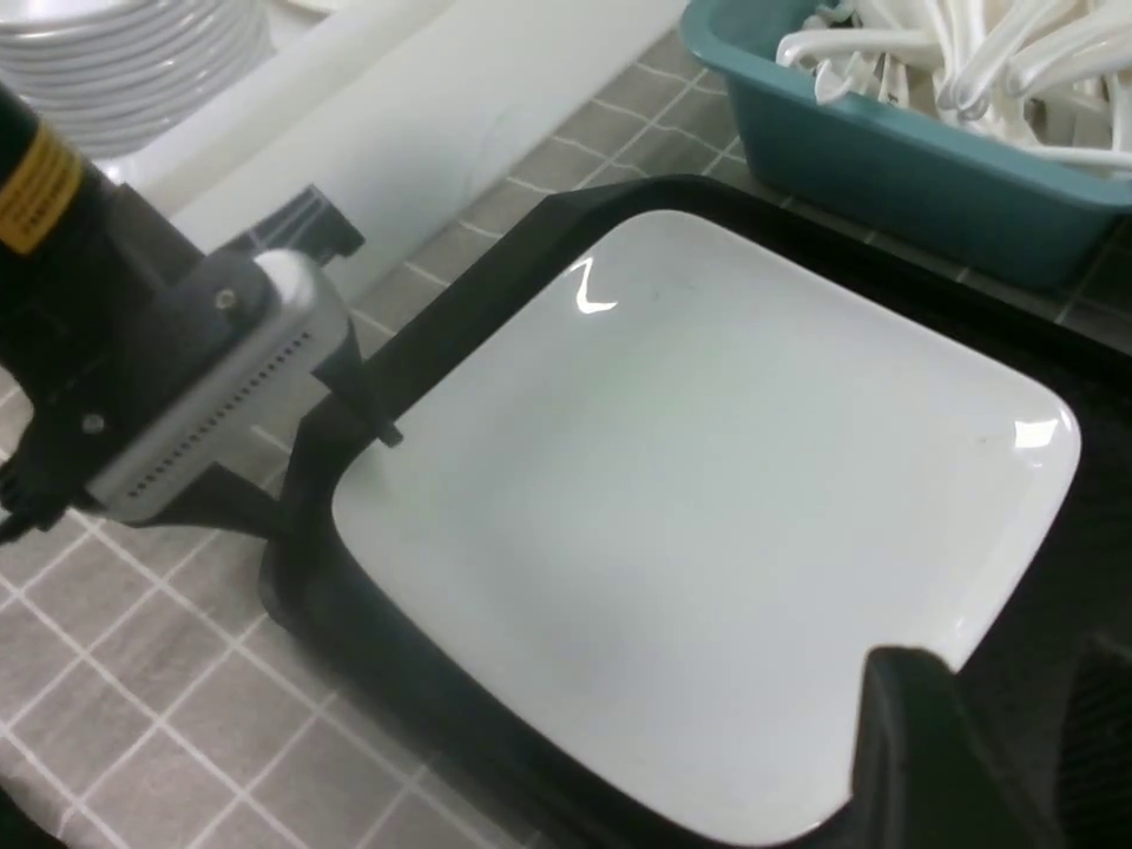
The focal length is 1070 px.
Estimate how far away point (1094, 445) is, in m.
0.45
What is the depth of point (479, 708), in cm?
39.8
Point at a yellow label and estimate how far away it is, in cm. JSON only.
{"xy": [30, 190], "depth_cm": 28.0}
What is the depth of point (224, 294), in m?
0.28
